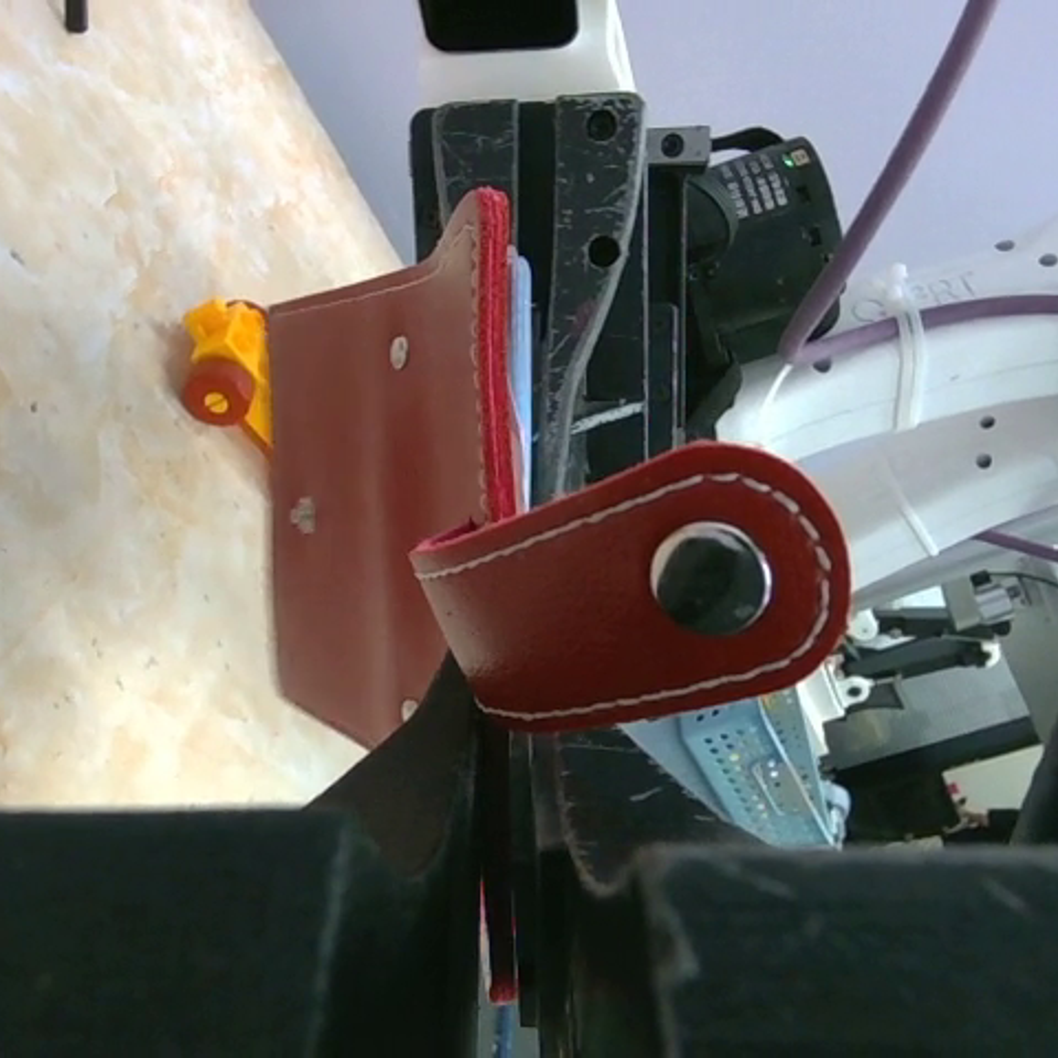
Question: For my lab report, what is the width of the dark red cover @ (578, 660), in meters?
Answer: 0.024 meters

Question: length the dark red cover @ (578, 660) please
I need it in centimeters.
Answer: 4.0 centimeters

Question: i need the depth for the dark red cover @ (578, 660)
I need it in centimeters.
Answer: 9.5 centimeters

